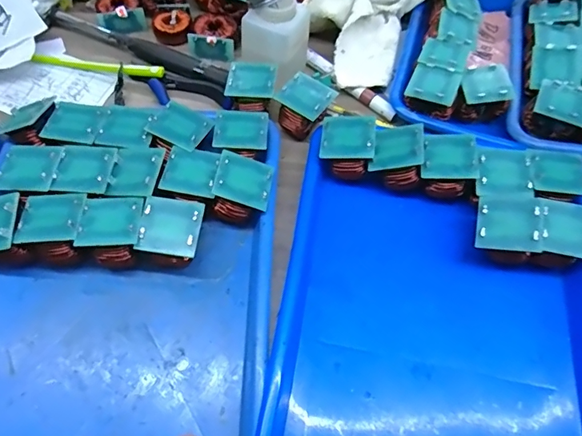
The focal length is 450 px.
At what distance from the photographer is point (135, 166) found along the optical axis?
1.236ft

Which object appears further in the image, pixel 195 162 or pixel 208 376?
pixel 195 162

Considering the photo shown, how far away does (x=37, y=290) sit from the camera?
0.364 m

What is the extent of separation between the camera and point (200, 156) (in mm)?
390

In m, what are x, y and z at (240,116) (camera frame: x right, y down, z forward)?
(-0.047, -0.092, 0.410)

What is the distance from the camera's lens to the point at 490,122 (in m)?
0.479

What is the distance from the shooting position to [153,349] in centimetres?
34.6

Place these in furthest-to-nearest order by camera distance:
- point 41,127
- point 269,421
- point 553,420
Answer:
point 41,127, point 553,420, point 269,421

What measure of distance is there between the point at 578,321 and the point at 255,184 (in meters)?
0.280

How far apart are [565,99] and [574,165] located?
0.084 metres

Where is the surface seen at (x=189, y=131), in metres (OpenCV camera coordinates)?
(-0.089, -0.076, 0.396)

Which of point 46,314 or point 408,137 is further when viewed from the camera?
point 408,137

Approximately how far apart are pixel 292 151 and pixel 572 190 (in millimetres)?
248

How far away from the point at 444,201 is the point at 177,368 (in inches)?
10.77

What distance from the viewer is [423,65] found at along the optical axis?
45.8cm

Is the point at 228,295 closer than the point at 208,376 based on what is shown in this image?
No

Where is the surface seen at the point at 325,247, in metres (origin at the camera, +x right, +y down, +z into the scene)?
(0.030, 0.026, 0.400)

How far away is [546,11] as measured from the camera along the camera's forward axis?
510mm

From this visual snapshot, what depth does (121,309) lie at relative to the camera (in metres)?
0.359

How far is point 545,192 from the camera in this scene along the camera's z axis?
1.267ft

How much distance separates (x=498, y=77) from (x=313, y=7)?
8.01 inches

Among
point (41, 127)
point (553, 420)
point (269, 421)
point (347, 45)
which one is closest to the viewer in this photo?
point (269, 421)

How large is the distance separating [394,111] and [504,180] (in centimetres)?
13.2
